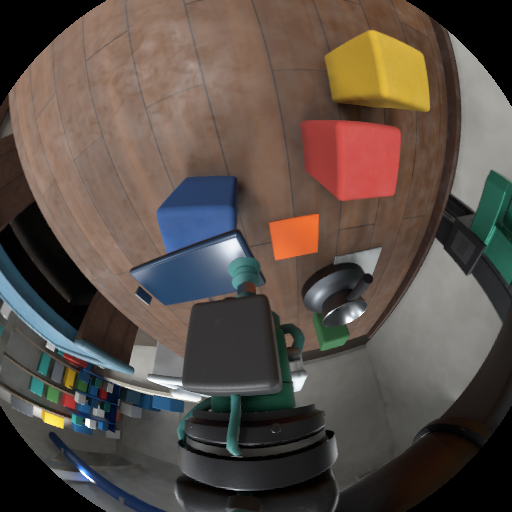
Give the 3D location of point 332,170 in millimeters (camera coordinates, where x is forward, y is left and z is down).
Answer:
(167, -83, -93)

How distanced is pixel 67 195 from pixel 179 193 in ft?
1.131

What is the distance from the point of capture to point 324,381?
11.232ft

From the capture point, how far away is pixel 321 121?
152 millimetres

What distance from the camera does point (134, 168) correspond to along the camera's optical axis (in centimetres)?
23.6

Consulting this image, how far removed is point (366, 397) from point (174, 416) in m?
4.942

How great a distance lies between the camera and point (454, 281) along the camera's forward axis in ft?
3.839

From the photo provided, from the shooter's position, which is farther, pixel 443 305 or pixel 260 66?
pixel 443 305

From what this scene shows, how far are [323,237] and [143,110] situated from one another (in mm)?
422

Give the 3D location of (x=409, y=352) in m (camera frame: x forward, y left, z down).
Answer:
(2.001, -2.729, 1.715)

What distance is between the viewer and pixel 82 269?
374 mm

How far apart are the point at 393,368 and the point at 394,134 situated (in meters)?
4.353

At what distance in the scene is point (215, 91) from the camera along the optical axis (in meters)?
0.176

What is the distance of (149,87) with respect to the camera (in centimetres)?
14.9

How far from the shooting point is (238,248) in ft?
0.401

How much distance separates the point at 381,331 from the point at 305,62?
174.85 inches

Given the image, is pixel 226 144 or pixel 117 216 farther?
pixel 117 216

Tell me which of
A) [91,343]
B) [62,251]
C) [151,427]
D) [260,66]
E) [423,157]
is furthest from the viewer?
[151,427]

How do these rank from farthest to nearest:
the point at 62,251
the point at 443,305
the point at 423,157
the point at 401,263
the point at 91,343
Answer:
1. the point at 443,305
2. the point at 62,251
3. the point at 91,343
4. the point at 401,263
5. the point at 423,157

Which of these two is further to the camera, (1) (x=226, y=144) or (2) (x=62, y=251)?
(2) (x=62, y=251)

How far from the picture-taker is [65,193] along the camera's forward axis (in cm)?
22.2

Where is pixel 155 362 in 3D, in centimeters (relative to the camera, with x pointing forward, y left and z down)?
(151.2, 111.2, 117.8)

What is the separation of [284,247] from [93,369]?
5120mm
